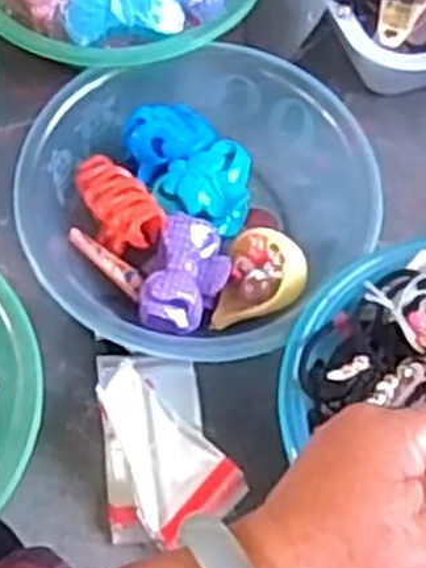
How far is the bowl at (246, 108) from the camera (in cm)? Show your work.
Edges: (11, 202), (383, 202)
Physical size ≈ 25.9 cm
Apparent size = 383 − 11 = 372 px
Focal length ≈ 980 px
Depth = focal length × physical size / apparent size = 980 × 25.9 / 372 = 68.2 cm
